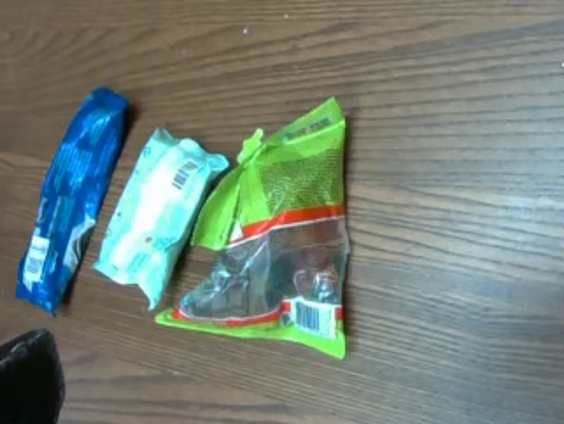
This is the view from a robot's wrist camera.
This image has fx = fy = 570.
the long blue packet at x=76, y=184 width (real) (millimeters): 47
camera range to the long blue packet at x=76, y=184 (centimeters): 47.9
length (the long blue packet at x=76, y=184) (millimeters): 190
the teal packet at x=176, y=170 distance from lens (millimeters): 435
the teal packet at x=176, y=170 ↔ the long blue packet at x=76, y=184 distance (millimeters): 108
